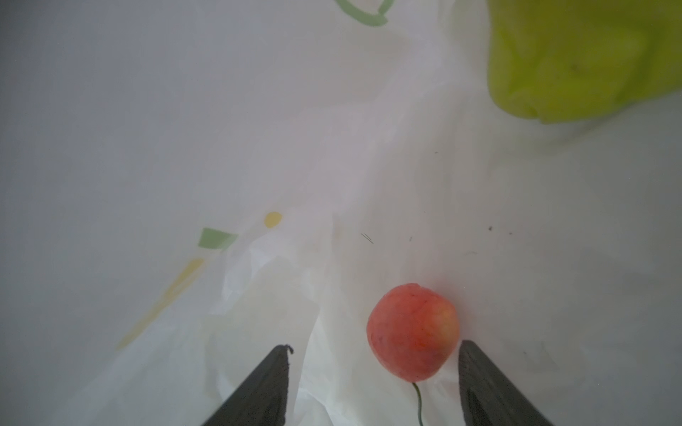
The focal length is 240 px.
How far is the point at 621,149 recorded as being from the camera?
81mm

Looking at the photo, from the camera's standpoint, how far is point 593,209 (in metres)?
0.085

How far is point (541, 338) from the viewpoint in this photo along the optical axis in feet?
0.302

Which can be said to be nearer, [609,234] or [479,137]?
[609,234]

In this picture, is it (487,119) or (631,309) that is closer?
(631,309)

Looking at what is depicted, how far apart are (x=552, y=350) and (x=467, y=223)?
0.055 m

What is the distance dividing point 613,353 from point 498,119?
0.093m

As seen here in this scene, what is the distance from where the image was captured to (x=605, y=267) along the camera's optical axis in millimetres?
82

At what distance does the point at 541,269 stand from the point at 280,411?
0.363 feet

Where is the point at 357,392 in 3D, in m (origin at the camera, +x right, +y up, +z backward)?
(-0.001, -0.107, -0.158)

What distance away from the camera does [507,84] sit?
104mm

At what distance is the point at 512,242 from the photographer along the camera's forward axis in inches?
4.02

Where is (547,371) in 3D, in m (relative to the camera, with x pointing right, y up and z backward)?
(0.071, -0.054, -0.090)

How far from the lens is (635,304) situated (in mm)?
76

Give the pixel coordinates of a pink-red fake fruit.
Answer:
(413, 332)

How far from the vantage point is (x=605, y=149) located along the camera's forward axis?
8.4 centimetres

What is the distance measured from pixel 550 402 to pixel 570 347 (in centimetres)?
2.2
